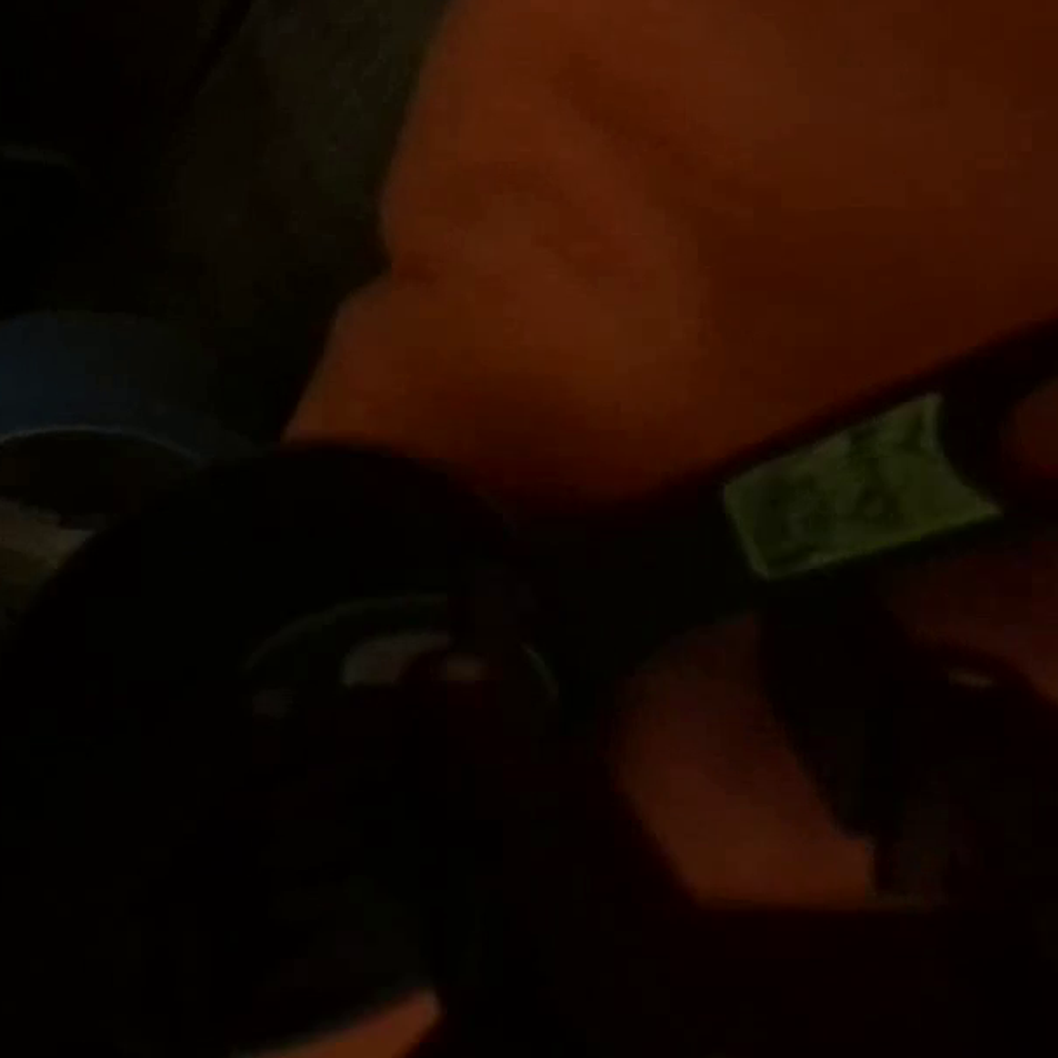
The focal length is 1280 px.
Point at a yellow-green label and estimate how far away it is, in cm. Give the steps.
Position in the image: (858, 495)
Edges: (743, 546), (947, 461)
Size in the image = √((947 − 743)² + (546 − 461)²) = 221 px
Actual size ≈ 2.5 cm
Depth = focal length × actual size / size in the image = 1280 × 2.5 / 221 = 14.5 cm
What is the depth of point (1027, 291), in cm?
14.7
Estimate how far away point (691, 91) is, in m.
0.160
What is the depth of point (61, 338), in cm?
30.9
